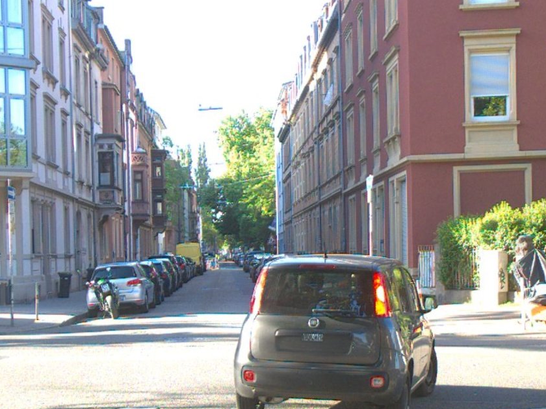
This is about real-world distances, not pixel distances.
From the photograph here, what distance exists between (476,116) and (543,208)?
10035mm

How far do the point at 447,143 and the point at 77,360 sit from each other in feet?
57.8

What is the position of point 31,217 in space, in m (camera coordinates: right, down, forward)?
(-8.20, 0.40, 35.52)

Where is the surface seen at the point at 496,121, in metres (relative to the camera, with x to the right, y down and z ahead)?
(6.39, -2.25, 30.24)

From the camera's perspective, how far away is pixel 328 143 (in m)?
55.8

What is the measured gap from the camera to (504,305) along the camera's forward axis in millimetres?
25368

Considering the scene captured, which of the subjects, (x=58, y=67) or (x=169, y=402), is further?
(x=58, y=67)

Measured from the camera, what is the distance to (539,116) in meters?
30.2

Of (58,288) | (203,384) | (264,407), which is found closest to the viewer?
(264,407)

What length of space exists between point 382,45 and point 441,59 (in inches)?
220

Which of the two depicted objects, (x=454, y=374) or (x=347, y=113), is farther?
(x=347, y=113)

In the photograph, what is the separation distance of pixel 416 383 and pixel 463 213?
64.7 feet

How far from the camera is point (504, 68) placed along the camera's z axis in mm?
30483

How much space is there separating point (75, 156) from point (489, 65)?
2216cm

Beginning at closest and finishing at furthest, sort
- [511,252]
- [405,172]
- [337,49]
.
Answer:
[511,252]
[405,172]
[337,49]

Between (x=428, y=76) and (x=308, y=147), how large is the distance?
122 feet

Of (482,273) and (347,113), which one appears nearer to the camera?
(482,273)

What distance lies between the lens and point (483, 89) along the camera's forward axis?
3057 centimetres

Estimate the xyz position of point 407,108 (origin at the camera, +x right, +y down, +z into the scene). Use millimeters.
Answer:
(3950, -2676, 31024)

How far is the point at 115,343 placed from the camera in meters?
18.1

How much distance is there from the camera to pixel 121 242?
65080 mm

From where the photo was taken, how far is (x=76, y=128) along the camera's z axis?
4732cm

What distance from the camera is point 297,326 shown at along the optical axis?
30.5 feet
